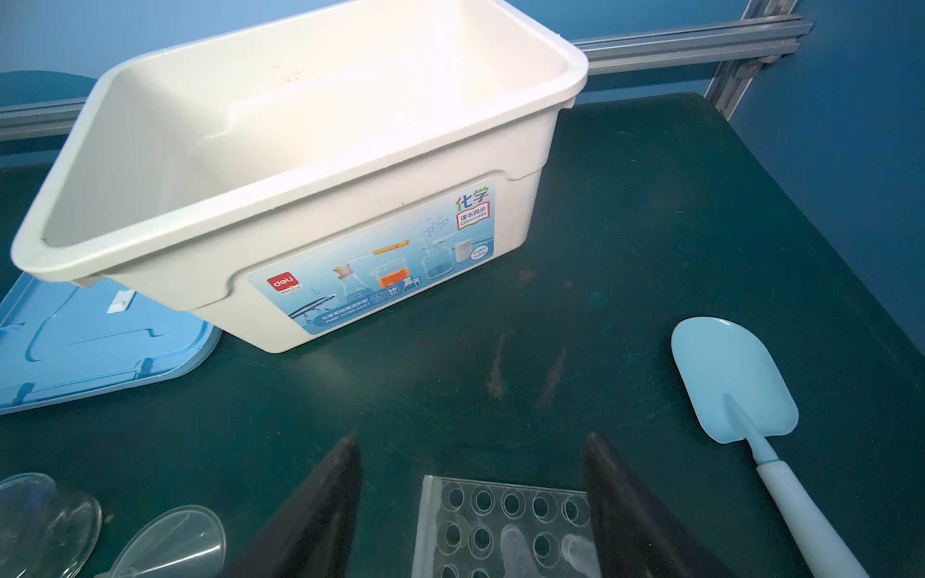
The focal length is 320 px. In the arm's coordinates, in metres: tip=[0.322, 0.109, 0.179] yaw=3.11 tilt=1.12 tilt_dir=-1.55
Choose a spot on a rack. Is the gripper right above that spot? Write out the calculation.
Rack: at (505, 520)
Spot straight below the gripper: (484, 493)
Gap right in the image ≈ 0.013 m
Gap up in the image ≈ -0.015 m
Image right, in the arm's axes = (cos(yaw), sin(yaw)) = (cos(3.11), sin(3.11)) = (-1.000, 0.032)
Image up, in the arm's axes = (-sin(yaw), cos(yaw)) = (-0.032, -1.000)
Move = gap right × image right + gap up × image up = 0.013 × (-1.000, 0.032) + (-0.015) × (-0.032, -1.000) = (-0.013, 0.015) m
Target = tip + move = (0.322, 0.109) + (-0.013, 0.015) = (0.309, 0.124) m
Distance to move = √((-0.013)² + 0.015²) = 0.01985 m
Lined up (within 0.02 m)? 0.01985 < 0.02, so yes
